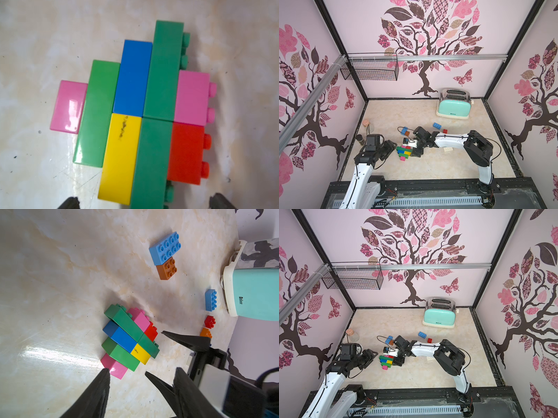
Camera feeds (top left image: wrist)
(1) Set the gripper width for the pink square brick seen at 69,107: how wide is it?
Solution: 0.018 meters
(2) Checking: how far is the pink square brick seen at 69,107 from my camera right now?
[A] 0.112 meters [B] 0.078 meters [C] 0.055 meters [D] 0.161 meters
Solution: [A]
